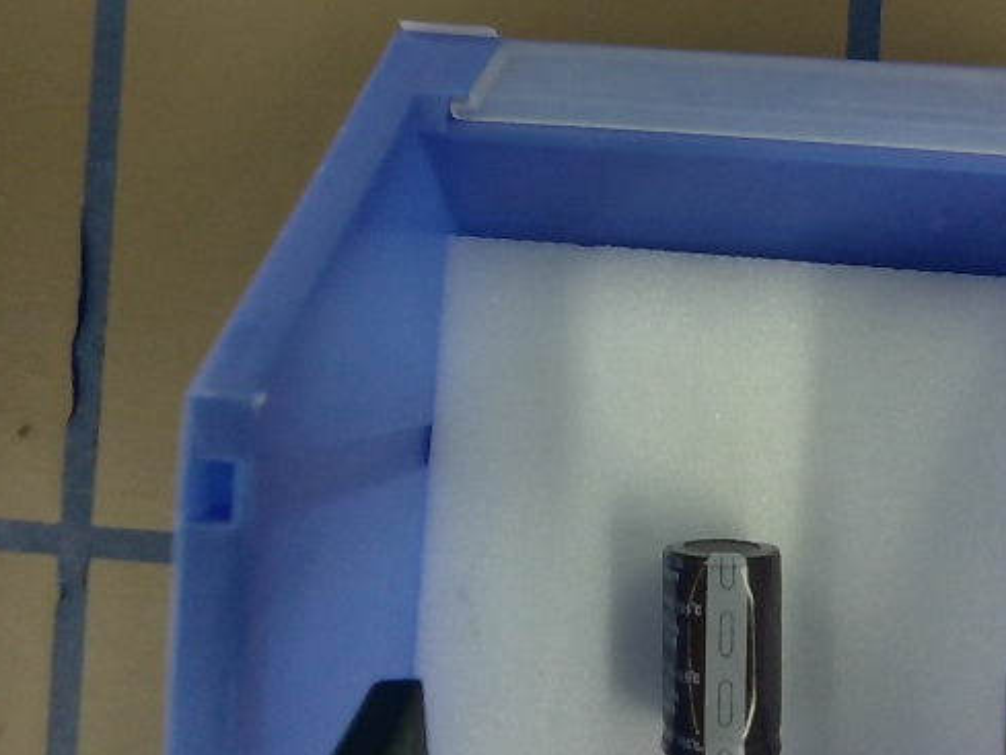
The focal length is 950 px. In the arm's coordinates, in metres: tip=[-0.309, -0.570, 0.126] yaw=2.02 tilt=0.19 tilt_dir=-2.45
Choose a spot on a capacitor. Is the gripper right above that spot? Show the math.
Capacitor: at (719, 581)
Where the gripper would land: (703, 608)
Gap right in the image ≈ 0.004 m
Gap up in the image ≈ 0.007 m
Image right, in the arm's axes = (cos(yaw), sin(yaw)) = (cos(2.02), sin(2.02)) = (-0.434, 0.901)
Image up, in the arm's axes = (-sin(yaw), cos(yaw)) = (-0.901, -0.434)
Move = gap right × image right + gap up × image up = 0.004 × (-0.434, 0.901) + 0.007 × (-0.901, -0.434) = (-0.008, 0.001) m
Target = tip + move = (-0.309, -0.570) + (-0.008, 0.001) = (-0.317, -0.569) m
Distance to move = √((-0.008)² + 0.001²) = 0.008 m
Lined up (within 0.02 m)? 0.008 < 0.02, so yes
